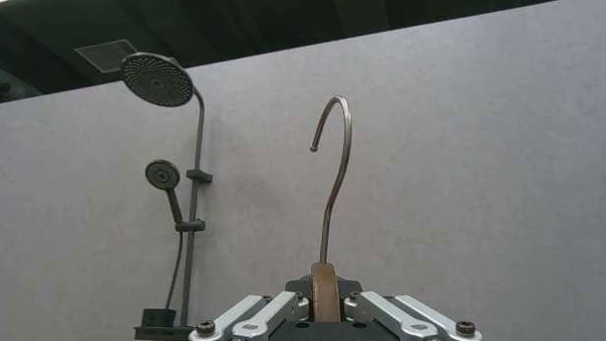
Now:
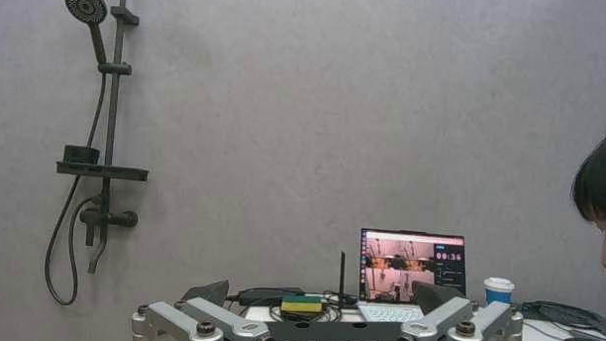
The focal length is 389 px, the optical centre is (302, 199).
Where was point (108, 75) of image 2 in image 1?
[184, 234]
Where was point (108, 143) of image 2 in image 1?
[184, 302]
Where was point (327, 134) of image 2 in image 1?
[415, 265]
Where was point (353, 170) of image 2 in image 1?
[456, 305]
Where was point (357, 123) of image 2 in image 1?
[450, 248]
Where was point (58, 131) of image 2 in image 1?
[142, 293]
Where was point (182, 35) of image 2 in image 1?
[251, 184]
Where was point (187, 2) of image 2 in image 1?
[254, 153]
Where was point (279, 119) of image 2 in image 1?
[357, 255]
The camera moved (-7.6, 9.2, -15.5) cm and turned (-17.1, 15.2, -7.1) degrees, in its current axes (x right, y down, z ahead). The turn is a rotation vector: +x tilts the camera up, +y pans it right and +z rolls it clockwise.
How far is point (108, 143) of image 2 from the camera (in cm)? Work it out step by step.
Match in image 1: (184, 302)
Lens distortion: small
With the camera's turn undone = (184, 302) rotated by (17.1, -15.2, 7.1) degrees = (57, 165)
Disparity in x = 57 - 108 = -51 px
Pixels from centre = 57 - 302 = -245 px
Depth = (focal length * move right - pixels from centre * move ahead) / disparity = (389 * (-7.6) - (-245) * (-15.5)) / (-51) = (-2956.4 - 3797.5) / (-51) = -6753.9 / (-51) = 132.4 cm
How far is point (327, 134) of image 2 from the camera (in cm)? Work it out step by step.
Match in image 1: (415, 265)
Lens distortion: small
With the camera's turn undone = (415, 265) rotated by (17.1, -15.2, 7.1) degrees = (306, 154)
Disparity in x = 306 - 327 = -21 px
Pixels from centre = 306 - 302 = 4 px
Depth = (focal length * move right - pixels from centre * move ahead) / disparity = (389 * (-7.6) - 4 * (-15.5)) / (-21) = (-2956.4 - (-62)) / (-21) = -2894.4 / (-21) = 137.8 cm
